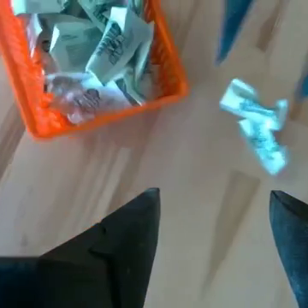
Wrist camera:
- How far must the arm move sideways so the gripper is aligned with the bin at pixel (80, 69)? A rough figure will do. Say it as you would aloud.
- nine centimetres to the left
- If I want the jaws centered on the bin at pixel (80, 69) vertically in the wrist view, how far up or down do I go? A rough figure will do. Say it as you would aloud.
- five centimetres up
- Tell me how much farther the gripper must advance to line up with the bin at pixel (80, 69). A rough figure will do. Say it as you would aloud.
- eleven centimetres
